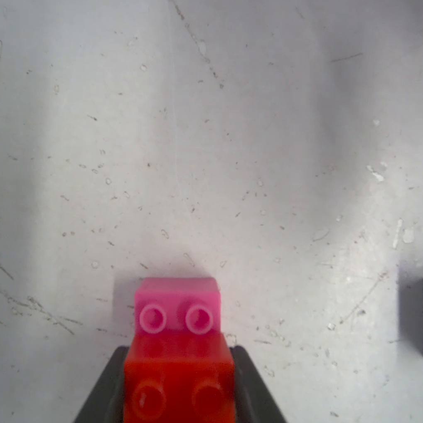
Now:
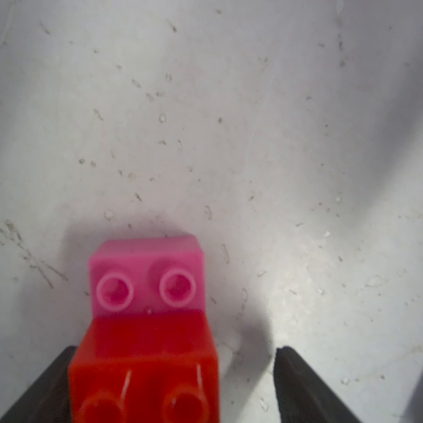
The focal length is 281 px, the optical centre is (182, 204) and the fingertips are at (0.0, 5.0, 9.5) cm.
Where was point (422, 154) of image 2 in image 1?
[312, 120]
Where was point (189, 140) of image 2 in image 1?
[132, 188]
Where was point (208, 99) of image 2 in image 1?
[135, 154]
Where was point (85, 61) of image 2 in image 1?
[44, 166]
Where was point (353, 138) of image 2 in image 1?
[252, 133]
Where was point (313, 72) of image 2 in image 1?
[202, 102]
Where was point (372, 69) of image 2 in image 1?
[246, 79]
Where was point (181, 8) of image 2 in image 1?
[94, 103]
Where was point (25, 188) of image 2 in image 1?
[33, 269]
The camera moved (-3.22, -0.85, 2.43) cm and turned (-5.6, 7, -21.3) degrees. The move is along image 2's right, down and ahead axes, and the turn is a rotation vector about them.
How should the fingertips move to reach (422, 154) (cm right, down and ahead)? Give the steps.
Same point in image 1: (312, 120)
Lens distortion: small
With the camera's turn undone = (312, 120) rotated by (5.6, -7, 21.3) degrees = (301, 141)
Disparity in x = 301 - 422 = -121 px
Pixels from centre = 301 - 182 = 119 px
Depth = (focal length · move right - pixels from centre · move ahead) / disparity = (281 · (-3.22) - 119 · 2.43) / (-121) = (-904.82 - 289.17) / (-121) = -1193.99 / (-121) = 9.9 cm
Right of the camera = (x - centre x) · depth / focal length = (422 - 182) · 9.9 / 281 = 8.5 cm
Down from the camera = (y - centre y) · depth / focal length = (154 - 204) · 9.9 / 281 = -1.8 cm
Offset = (right, down, depth) - fingertips = (8.5, -1.8, 9.9) - (0.0, 5.0, 9.5) = (8.5, -6.8, 0.4) cm
Between the fingers? no
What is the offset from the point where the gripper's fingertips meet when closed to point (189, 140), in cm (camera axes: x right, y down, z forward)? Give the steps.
Same point in image 1: (132, 188)
Lens distortion: small
With the camera's turn undone = (132, 188) rotated by (5.6, -7, 21.3) degrees = (110, 136)
Disparity in x = 110 - 189 = -79 px
Pixels from centre = 110 - 182 = -72 px
Depth = (focal length · move right - pixels from centre · move ahead) / disparity = (281 · (-3.22) - (-72) · 2.43) / (-79) = (-904.82 - (-174.96)) / (-79) = -729.86 / (-79) = 9.2 cm
Right of the camera = (x - centre x) · depth / focal length = (189 - 182) · 9.2 / 281 = 0.2 cm
Down from the camera = (y - centre y) · depth / focal length = (140 - 204) · 9.2 / 281 = -2.1 cm
Offset = (right, down, depth) - fingertips = (0.2, -2.1, 9.2) - (0.0, 5.0, 9.5) = (0.2, -7.1, -0.3) cm
Between the fingers? no
